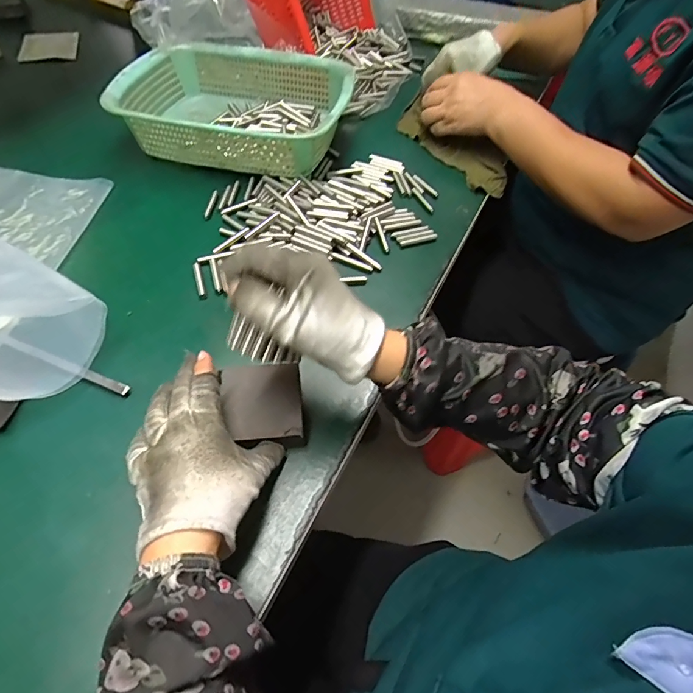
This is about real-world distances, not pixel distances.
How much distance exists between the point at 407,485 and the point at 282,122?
86.7 centimetres

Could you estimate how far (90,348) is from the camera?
37.1cm

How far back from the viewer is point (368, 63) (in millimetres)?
774

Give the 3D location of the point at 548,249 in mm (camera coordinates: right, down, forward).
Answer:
(312, -149, 659)

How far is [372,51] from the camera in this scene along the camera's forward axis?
0.780 meters

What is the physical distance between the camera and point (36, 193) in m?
0.531

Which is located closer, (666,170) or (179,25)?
(666,170)

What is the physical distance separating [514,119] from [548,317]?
0.998ft

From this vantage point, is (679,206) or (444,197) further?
(444,197)

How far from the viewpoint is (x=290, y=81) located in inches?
25.86

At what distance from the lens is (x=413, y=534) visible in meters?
1.082

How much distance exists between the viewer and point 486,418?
0.311 m

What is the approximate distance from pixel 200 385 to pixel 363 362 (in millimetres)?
128

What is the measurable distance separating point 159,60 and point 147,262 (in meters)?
0.353

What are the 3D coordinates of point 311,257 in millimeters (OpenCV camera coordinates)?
(-22, -57, 273)

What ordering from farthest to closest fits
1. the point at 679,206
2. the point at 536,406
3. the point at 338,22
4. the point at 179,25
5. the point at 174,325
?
the point at 338,22
the point at 179,25
the point at 679,206
the point at 174,325
the point at 536,406

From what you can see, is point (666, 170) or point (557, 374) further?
point (666, 170)

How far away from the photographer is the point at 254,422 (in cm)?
33.8

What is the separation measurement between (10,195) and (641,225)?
0.764 m

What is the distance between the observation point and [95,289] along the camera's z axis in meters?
0.444

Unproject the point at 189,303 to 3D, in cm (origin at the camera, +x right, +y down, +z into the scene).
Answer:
(-16.0, -4.4, 43.2)

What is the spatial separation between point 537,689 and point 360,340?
7.82 inches

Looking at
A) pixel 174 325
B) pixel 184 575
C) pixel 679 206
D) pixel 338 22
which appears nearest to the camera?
pixel 184 575
